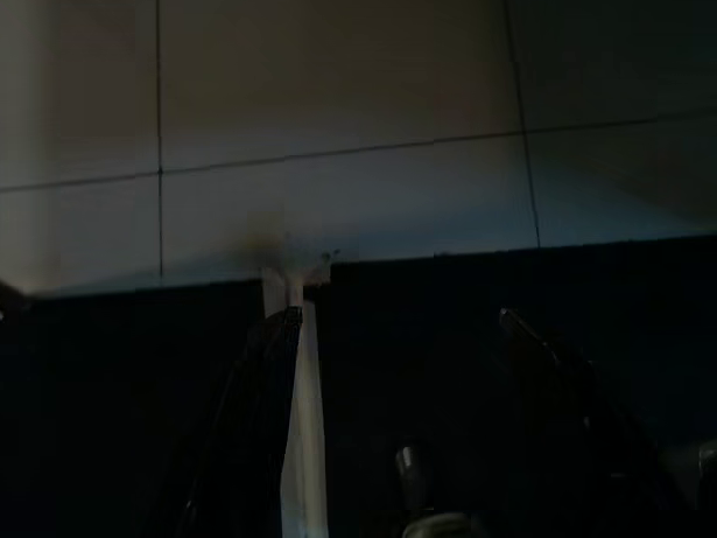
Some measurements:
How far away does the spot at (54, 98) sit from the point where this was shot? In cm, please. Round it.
Approximately 75 cm.
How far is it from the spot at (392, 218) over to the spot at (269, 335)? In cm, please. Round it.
Approximately 57 cm.
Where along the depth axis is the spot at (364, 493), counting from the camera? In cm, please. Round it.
Around 58 cm.
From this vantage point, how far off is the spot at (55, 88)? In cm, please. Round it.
Looks like 76 cm.
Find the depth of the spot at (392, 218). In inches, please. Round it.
About 26 in.
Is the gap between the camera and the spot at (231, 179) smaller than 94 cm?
Yep.
